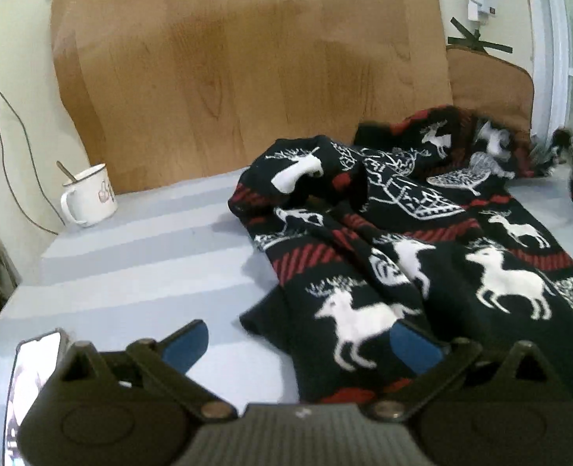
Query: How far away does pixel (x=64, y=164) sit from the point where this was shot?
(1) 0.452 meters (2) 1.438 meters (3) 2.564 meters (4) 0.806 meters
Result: (1) 0.452 meters
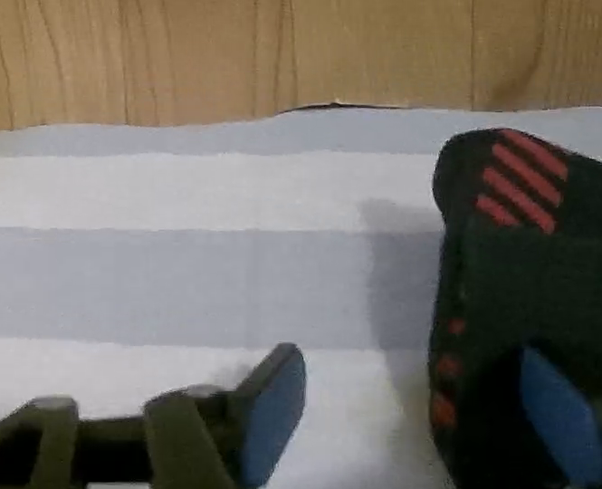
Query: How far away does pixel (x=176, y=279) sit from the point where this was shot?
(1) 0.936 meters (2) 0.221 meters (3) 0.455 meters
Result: (2) 0.221 meters
